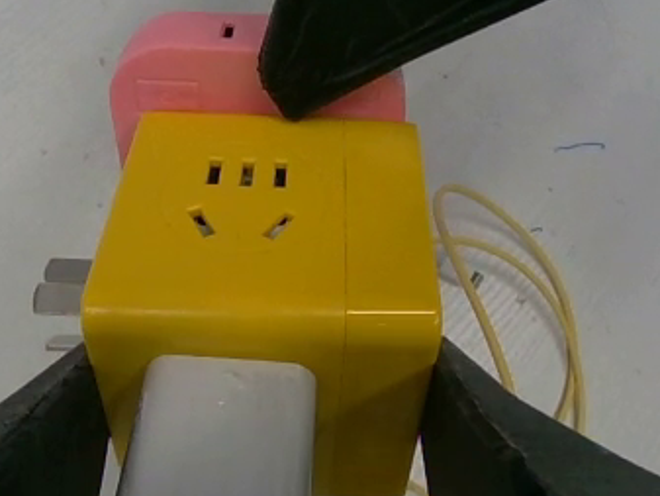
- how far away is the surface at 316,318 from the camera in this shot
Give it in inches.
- Approximately 4.7 inches.
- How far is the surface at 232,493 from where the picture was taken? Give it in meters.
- Close to 0.103 meters.
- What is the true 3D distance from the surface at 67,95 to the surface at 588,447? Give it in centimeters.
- ~26.2 centimeters
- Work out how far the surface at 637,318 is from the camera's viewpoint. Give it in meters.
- The camera is 0.325 meters from the surface at 637,318.
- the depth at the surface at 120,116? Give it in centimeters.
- The camera is 16.1 centimeters from the surface at 120,116.
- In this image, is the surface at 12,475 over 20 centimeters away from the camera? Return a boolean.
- False
